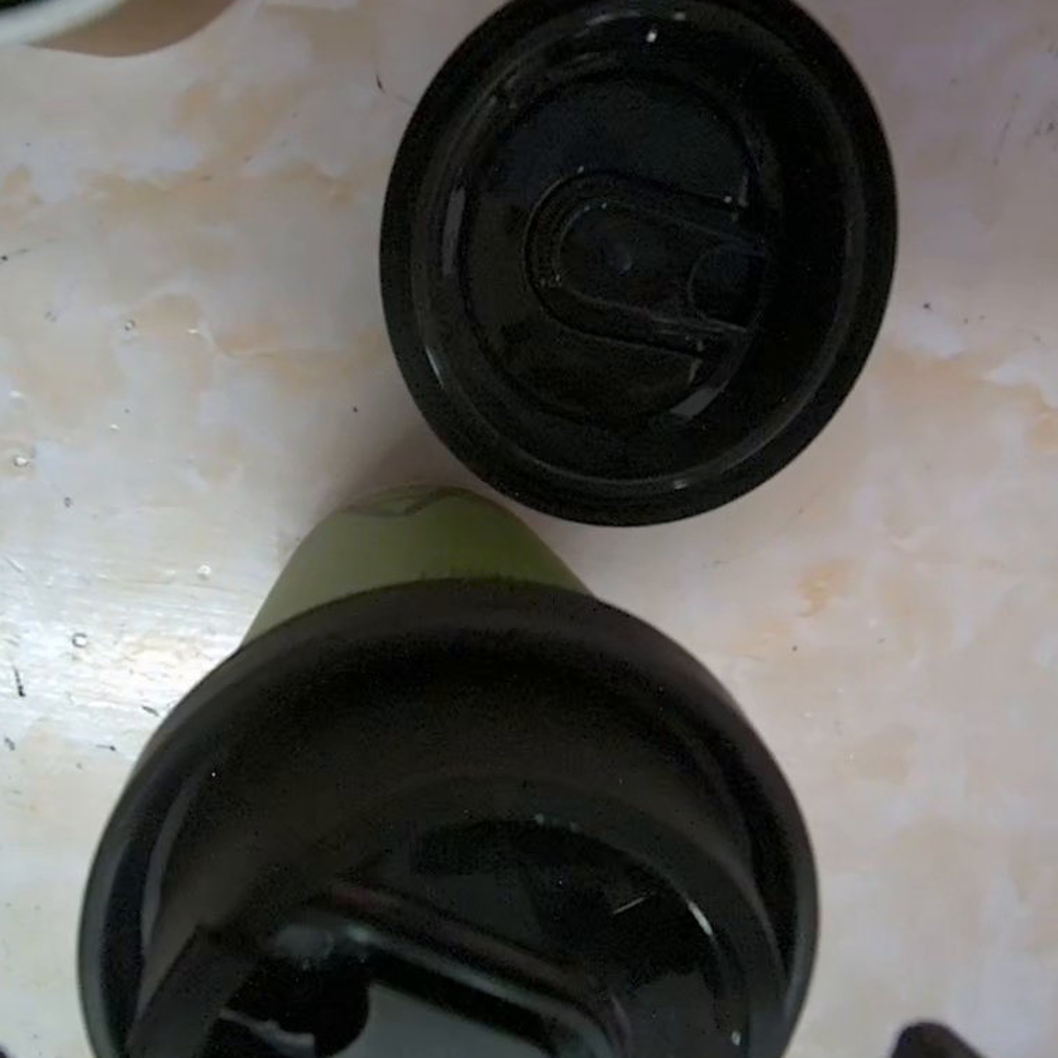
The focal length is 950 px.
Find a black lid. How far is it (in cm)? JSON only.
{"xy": [639, 215], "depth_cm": 18.1}
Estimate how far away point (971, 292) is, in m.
0.213
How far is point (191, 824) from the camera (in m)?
0.105
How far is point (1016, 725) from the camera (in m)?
0.246
